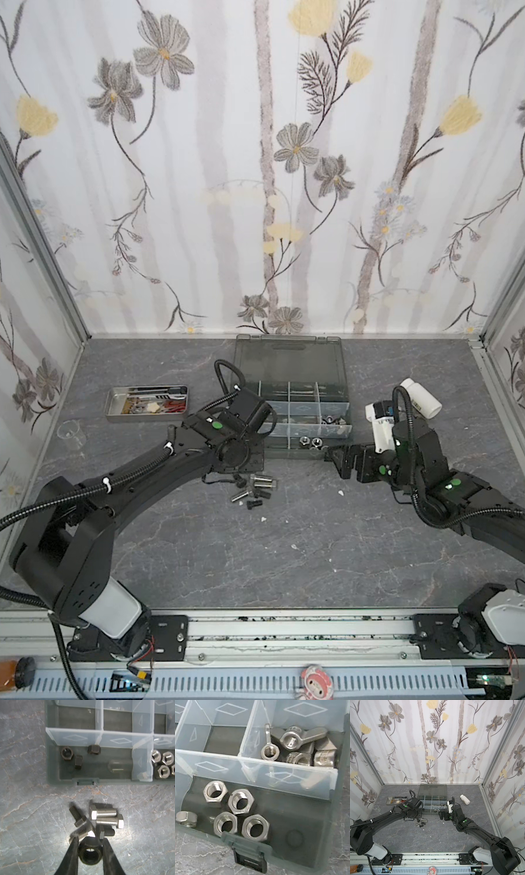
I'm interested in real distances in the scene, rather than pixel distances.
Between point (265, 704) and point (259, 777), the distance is six centimetres.
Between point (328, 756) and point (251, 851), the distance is ten centimetres.
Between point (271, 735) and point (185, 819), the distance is twelve centimetres.
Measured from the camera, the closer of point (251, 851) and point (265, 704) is point (251, 851).
